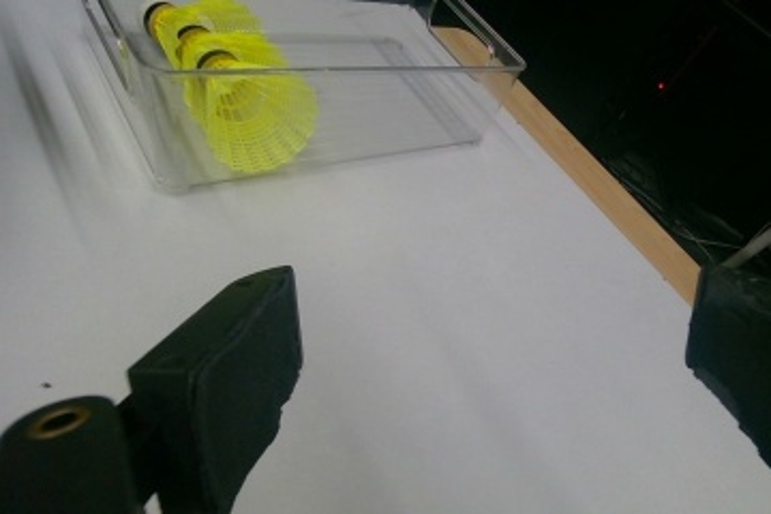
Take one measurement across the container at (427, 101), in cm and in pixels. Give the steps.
Real span ≈ 26.1 cm
Opposite edges: (116, 96), (506, 96)
Span in the image = 506 − 116 = 390 px
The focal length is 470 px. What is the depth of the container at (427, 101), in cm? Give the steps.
Distance from the camera = focal length × real span ÷ span in the image = 470 × 26.1 ÷ 390 = 31.5 cm
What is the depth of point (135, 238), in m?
0.232
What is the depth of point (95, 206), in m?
0.234
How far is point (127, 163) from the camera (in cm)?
25.6
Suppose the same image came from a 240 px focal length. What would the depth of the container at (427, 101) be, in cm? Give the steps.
Distance from the camera = focal length × real span ÷ span in the image = 240 × 26.1 ÷ 390 = 16.1 cm
